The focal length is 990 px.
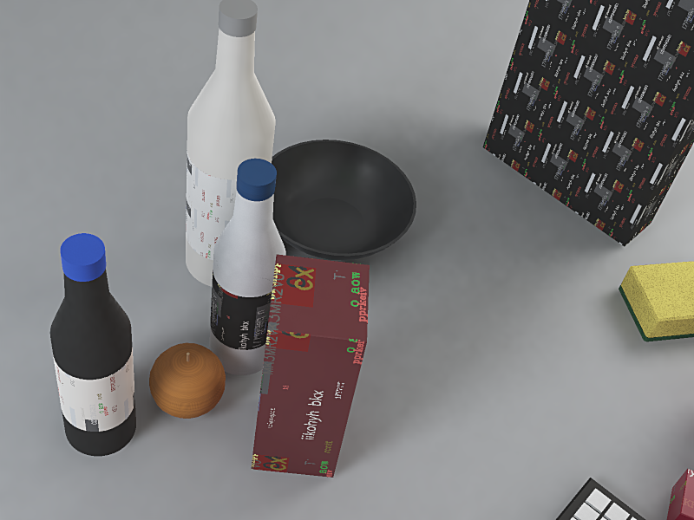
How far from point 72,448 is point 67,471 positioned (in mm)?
22

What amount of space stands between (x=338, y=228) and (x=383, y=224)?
48 mm

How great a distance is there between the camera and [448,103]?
1206 millimetres

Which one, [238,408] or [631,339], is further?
[631,339]

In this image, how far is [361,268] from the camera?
74.7 cm

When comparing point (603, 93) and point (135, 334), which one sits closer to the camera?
point (135, 334)

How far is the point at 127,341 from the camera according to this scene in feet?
2.457

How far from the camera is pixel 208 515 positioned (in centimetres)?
81.3

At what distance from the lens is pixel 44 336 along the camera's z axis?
90.7cm

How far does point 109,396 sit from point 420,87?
0.615m

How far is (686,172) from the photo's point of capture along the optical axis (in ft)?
3.874

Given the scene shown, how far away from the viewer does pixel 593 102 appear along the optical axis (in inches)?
39.96

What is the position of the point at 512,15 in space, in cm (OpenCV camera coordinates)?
(22.6, -33.5, 135.0)

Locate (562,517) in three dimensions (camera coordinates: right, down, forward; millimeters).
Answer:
(183, 219, 839)

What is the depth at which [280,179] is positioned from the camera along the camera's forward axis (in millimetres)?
1047

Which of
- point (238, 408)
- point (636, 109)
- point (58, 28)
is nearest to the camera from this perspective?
point (238, 408)

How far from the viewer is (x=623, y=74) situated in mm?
973

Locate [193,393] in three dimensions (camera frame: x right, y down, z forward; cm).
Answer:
(-12.9, 11.2, 83.0)

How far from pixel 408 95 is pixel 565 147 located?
0.225 m

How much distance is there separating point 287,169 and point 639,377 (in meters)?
0.418

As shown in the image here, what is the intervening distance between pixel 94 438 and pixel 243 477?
129 millimetres

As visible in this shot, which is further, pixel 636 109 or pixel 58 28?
pixel 58 28

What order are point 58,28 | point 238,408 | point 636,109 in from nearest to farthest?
point 238,408
point 636,109
point 58,28
